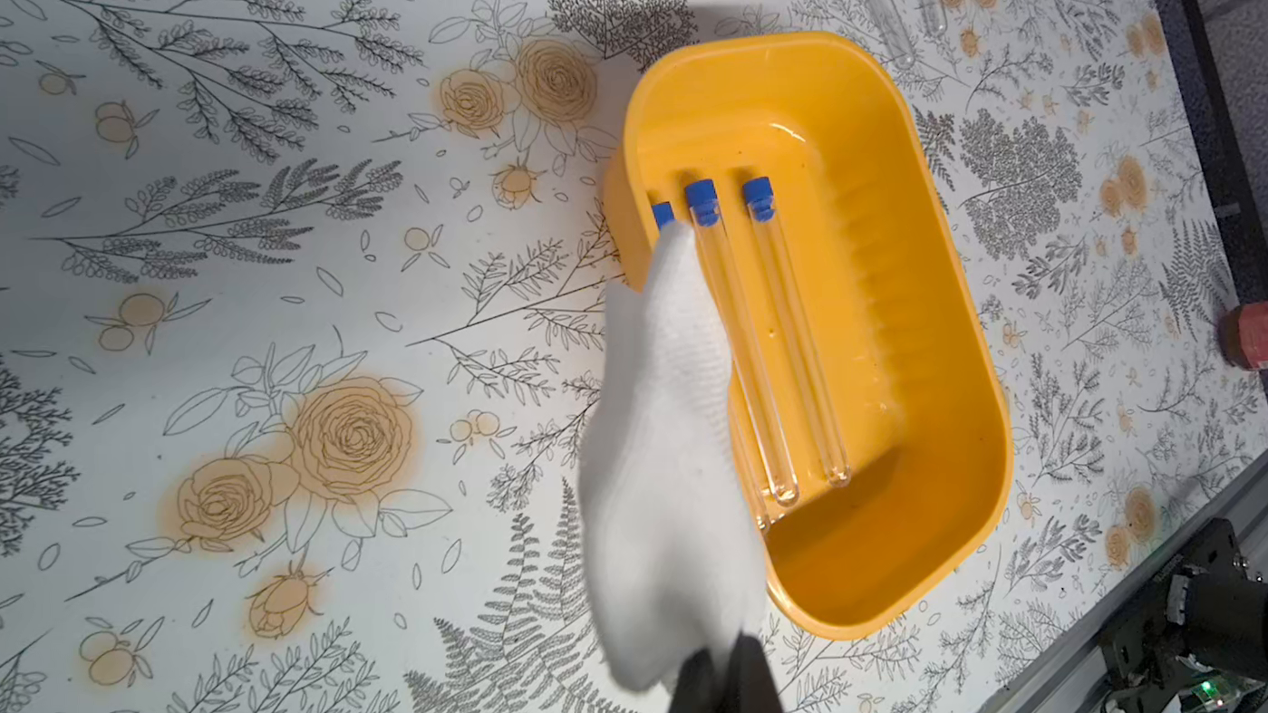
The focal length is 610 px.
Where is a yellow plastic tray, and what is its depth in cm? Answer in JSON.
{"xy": [788, 107], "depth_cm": 33.6}
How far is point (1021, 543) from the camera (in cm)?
40.1
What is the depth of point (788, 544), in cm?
31.0
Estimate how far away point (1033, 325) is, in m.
0.441
